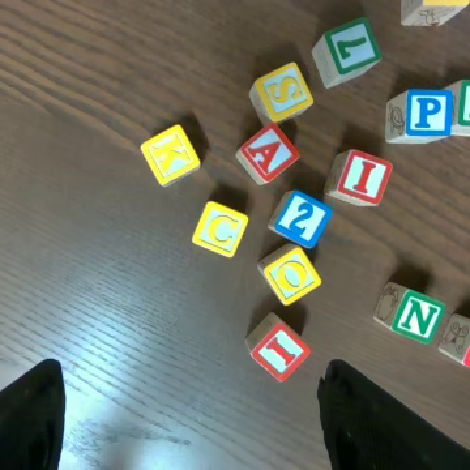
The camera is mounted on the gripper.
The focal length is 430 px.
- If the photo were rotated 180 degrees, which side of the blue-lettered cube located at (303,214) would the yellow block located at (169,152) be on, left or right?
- right
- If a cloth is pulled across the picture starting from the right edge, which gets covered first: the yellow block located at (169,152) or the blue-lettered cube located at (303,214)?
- the blue-lettered cube
